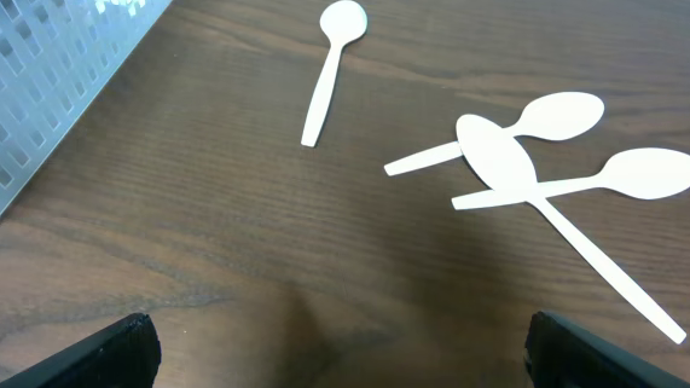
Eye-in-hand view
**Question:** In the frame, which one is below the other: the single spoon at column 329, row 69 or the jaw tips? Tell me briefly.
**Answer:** In the frame, the jaw tips are below the single spoon at column 329, row 69.

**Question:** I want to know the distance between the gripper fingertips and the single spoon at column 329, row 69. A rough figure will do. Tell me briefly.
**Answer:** The distance separating the single spoon at column 329, row 69 from the fingertips is 0.23 meters.

